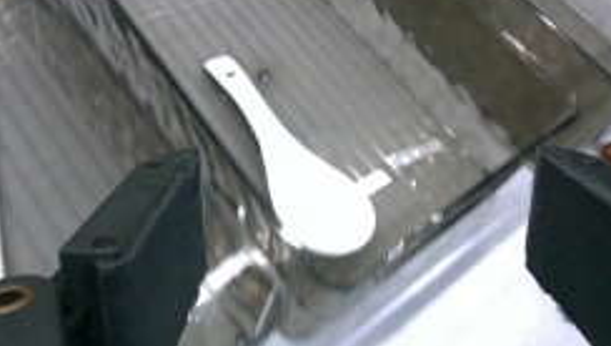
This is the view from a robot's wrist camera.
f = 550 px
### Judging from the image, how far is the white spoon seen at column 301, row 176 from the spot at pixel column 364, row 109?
2.9 inches or so.

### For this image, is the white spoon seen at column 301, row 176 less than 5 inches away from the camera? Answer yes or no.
no

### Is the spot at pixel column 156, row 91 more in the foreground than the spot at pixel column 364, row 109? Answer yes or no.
yes

